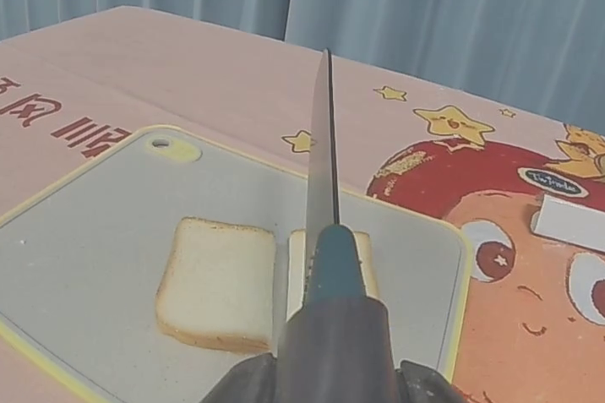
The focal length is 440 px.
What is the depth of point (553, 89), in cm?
93.3
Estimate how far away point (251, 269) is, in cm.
21.3
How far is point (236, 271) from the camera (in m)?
0.210
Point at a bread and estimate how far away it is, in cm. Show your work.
Pixel: (215, 301)
Opposite edges: (162, 277), (272, 294)
Size in pixels = sqrt((272 - 162)^2 + (294 - 277)^2) = 111 px
True size: about 5.3 cm
Depth = focal length * true size / size in pixels = 440 * 5.3 / 111 = 21.0 cm
